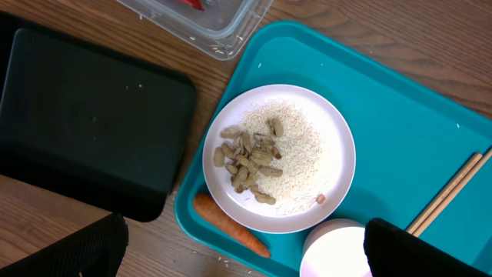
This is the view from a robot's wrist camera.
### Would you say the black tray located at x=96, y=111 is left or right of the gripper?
left

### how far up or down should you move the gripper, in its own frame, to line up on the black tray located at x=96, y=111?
0.038 m down

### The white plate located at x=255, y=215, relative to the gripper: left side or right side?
right

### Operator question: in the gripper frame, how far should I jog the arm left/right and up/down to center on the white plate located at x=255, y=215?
0.012 m right; 0.163 m down

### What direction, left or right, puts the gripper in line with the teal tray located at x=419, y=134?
right

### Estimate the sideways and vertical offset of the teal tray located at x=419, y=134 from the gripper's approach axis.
0.219 m right; 0.060 m down

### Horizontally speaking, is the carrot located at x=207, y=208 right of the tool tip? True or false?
false

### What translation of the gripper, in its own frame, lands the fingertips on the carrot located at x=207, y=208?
0.048 m left; 0.144 m down; 0.172 m forward

